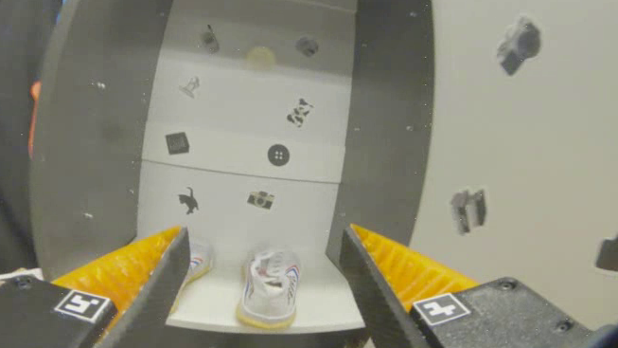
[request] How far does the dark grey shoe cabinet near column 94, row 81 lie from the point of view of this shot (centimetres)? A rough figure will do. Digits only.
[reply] 23
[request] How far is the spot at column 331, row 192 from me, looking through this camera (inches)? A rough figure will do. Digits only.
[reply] 22
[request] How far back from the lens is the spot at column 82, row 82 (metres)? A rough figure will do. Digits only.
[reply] 0.20
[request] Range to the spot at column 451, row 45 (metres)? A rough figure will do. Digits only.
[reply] 0.26
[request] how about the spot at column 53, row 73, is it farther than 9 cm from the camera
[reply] Yep.
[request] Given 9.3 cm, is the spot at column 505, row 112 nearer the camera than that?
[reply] Nope.
